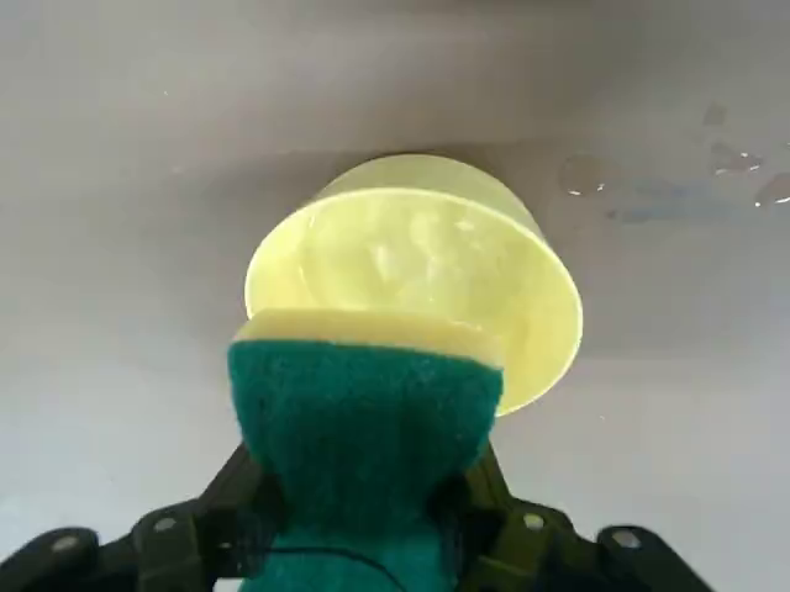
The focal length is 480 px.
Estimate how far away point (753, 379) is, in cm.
23.4
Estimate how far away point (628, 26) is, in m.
0.138
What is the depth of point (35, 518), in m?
0.510
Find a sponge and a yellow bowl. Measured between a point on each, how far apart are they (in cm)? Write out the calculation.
Sponge: pixel (364, 401), depth ≈ 10.8 cm
Yellow bowl: pixel (425, 259), depth ≈ 19.3 cm
Difference across the image ≈ 4.4 cm
Depth difference = 19.3 − 10.8 = 8.5 cm
Total distance = √(difference across the image² + depth difference²) = √(4.4² + 8.5²) = 9.6 cm
